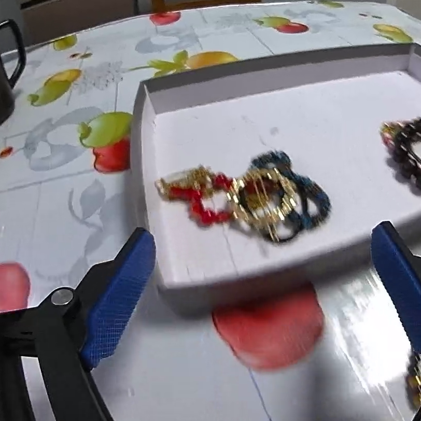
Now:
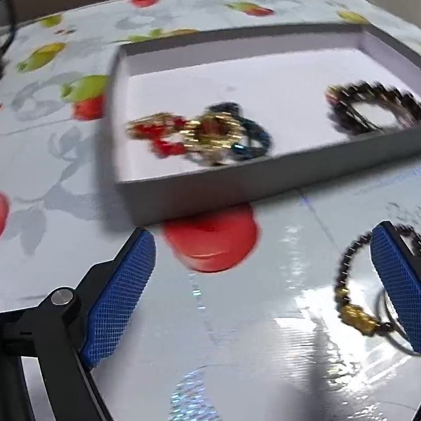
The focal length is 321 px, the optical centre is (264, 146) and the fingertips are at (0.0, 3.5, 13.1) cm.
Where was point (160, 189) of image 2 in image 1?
[210, 286]
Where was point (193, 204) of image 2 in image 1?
[247, 295]
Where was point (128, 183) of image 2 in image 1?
[173, 288]
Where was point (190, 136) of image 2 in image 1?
[234, 201]
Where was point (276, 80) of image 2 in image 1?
[323, 118]
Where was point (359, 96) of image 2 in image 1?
[416, 135]
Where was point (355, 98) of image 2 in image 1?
[413, 138]
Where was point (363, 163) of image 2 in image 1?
out of view
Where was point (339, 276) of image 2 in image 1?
[411, 364]
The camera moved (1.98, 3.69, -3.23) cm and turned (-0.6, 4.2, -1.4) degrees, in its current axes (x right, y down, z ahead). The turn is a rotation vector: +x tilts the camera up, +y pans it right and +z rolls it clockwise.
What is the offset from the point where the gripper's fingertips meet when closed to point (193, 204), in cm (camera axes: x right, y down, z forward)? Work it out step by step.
Same point in image 1: (247, 295)
Lens distortion: too large to triangulate
Depth ~ 17.3 cm
Right of the camera = (x - centre x) * depth / focal length = (193 - 264) * 17.3 / 321 = -3.8 cm
Down from the camera = (y - centre y) * depth / focal length = (204 - 146) * 17.3 / 321 = 3.1 cm
From the fingertips = (right, down, depth) - fingertips = (-3.8, 3.1, 17.3) - (0.0, 3.5, 13.1) = (-3.8, -0.4, 4.2) cm
Would the fingertips close on that exact spot? no
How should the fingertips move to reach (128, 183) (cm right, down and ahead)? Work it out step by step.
Same point in image 1: (173, 288)
Lens distortion: too large to triangulate
Depth ~ 14.7 cm
Right of the camera ~ -6.7 cm
Down from the camera ~ 1.8 cm
From the fingertips = (right, down, depth) - fingertips = (-6.7, 1.8, 14.7) - (0.0, 3.5, 13.1) = (-6.7, -1.7, 1.6) cm
Would the fingertips close on that exact spot? no
